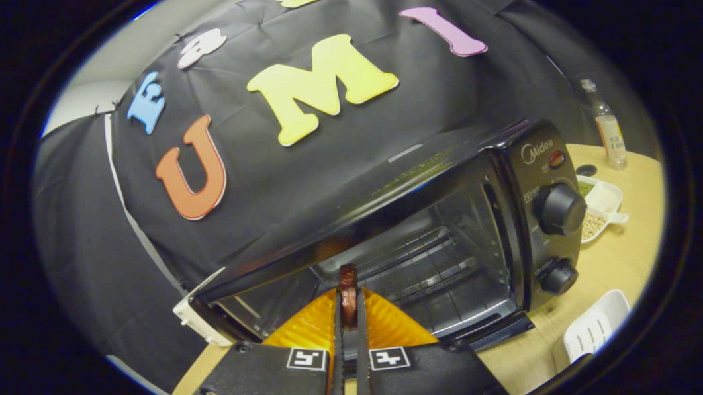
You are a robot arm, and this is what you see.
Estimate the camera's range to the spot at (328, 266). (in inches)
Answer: 14.2
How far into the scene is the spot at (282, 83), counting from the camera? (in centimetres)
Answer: 48.9
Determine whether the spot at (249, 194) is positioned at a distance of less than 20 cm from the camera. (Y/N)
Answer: N
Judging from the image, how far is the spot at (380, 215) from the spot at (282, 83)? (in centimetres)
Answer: 58.0
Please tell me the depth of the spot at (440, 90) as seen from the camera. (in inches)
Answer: 17.4
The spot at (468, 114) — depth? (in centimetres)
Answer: 44.5
